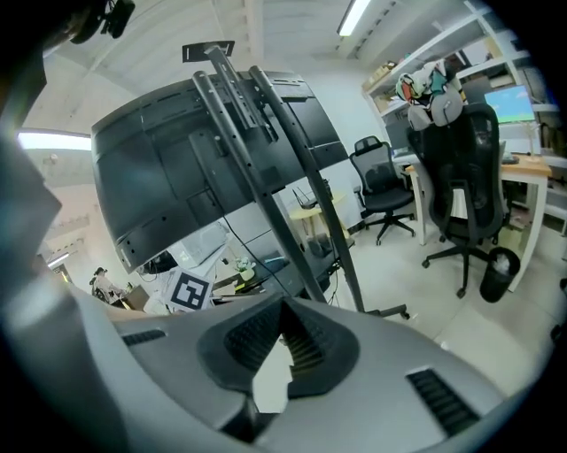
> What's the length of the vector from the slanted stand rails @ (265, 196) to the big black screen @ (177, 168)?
316 mm
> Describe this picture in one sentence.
A wide-angle view from a gripper shows a bright office or lab room with the back of a large screen on a stand, black office chairs, desks and shelves.
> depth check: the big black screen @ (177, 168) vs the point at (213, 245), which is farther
the point at (213, 245)
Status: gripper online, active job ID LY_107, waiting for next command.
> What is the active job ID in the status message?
LY_107
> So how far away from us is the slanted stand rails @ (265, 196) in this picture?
360 mm
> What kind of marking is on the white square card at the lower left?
It has a black and white blocky square marker pattern printed on it.
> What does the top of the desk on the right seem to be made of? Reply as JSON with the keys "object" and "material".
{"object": "desk top", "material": "wood"}
